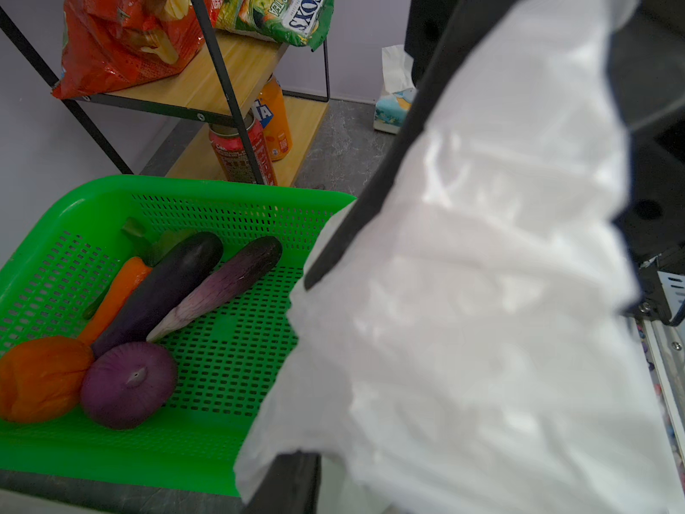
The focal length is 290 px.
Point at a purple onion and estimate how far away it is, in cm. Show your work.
Location: (130, 381)
Opposite edges: (102, 354), (153, 413)
Span in pixels = √((153 − 102)² + (413 − 354)²) = 78 px
Actual span ≈ 7.0 cm
Distance = focal length × actual span / span in pixels = 290 × 7.0 / 78 = 26.0 cm
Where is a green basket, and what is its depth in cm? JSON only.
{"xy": [230, 350], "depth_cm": 33.5}
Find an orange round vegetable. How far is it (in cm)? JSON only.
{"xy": [41, 370], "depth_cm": 24.8}
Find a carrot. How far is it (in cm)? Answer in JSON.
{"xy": [135, 270], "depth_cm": 34.2}
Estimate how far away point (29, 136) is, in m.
0.36
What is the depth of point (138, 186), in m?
0.34
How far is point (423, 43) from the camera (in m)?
0.10
